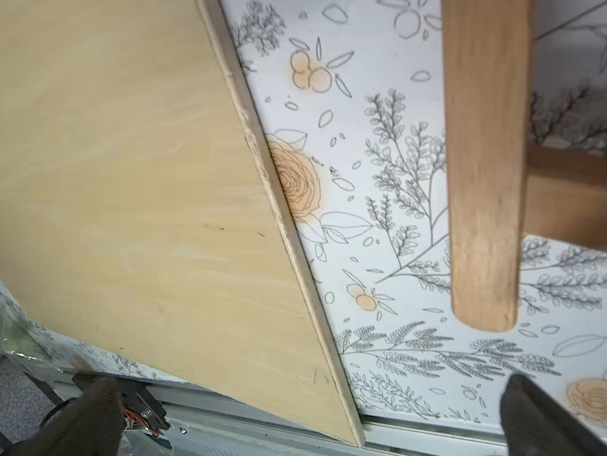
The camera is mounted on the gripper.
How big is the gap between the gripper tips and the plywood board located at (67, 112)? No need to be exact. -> 20 centimeters
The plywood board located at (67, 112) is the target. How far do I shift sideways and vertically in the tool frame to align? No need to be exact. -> left by 14 centimeters, then up by 2 centimeters
